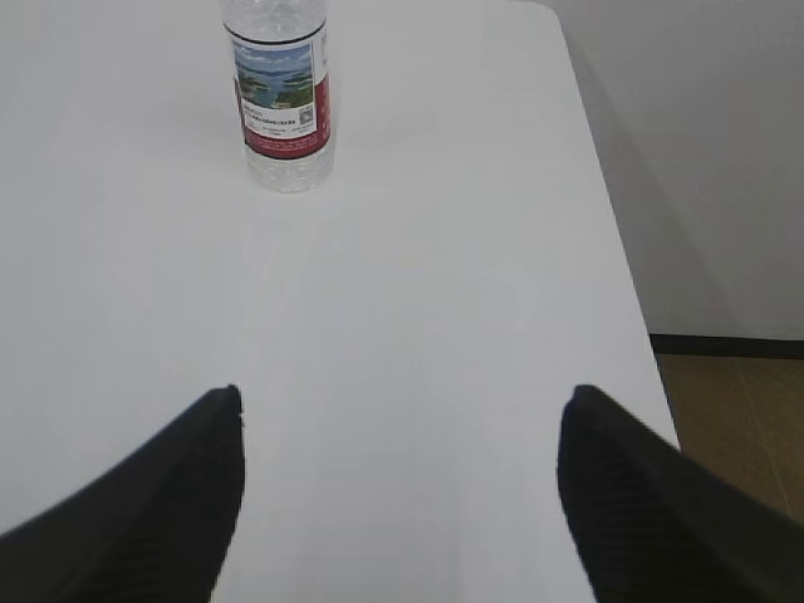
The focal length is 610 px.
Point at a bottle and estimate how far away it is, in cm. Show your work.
Pixel: (280, 94)
Endpoints: (236, 97), (329, 91)
Size in pixels = √((329 - 236)² + (97 - 91)²) = 93 px
Actual size ≈ 6.1 cm
Depth = focal length · actual size / size in pixels = 610 · 6.1 / 93 = 40.0 cm
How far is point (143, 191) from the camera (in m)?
0.455
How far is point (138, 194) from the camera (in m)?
0.452
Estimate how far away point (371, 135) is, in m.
0.515
